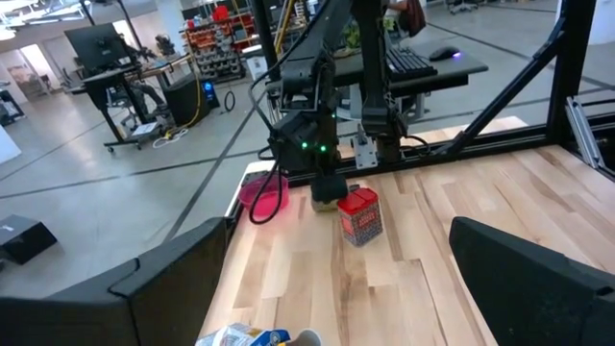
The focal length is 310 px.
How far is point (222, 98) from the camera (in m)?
4.913
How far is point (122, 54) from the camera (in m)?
3.670
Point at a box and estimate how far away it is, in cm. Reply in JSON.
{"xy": [26, 238], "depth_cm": 229.4}
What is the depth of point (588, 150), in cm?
59.4
